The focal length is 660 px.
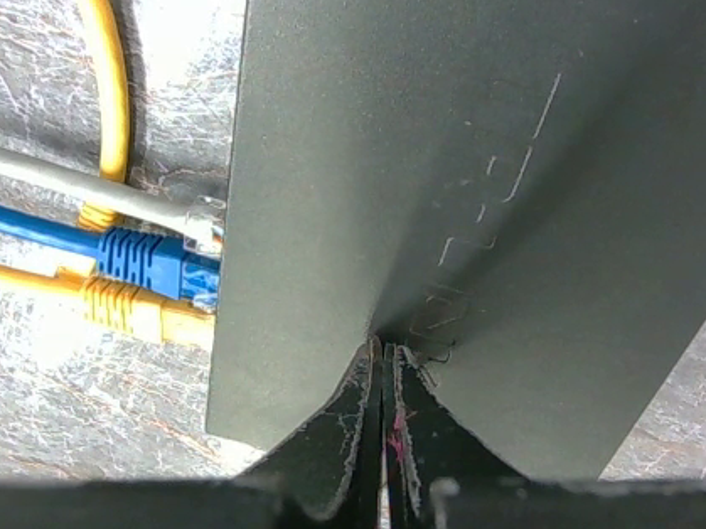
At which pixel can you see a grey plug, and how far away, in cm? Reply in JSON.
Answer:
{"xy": [203, 219], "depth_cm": 15.2}

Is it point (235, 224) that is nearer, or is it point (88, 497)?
point (88, 497)

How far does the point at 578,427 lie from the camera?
149 millimetres

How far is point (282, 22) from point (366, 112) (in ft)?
0.069

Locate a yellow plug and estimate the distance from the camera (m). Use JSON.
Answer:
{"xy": [127, 304], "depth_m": 0.170}

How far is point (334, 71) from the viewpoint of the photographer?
0.117m

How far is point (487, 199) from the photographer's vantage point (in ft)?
0.406

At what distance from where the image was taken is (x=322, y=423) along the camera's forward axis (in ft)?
0.323

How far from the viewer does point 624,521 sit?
32mm

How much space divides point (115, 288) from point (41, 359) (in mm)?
69

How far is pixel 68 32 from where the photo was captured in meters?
0.153

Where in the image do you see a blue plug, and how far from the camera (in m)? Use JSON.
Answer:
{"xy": [144, 260], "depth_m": 0.163}

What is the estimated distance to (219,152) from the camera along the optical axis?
16.1 cm

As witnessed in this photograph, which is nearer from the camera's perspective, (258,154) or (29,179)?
(258,154)

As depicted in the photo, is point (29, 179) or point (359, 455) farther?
point (29, 179)

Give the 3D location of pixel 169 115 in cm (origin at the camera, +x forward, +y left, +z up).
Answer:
(15.9, 4.3, 3.5)

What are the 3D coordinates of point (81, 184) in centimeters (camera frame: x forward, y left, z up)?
(15.9, 6.4, 1.9)

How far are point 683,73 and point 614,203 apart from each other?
0.025 m

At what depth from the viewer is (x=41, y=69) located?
160 mm

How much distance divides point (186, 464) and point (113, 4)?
154mm
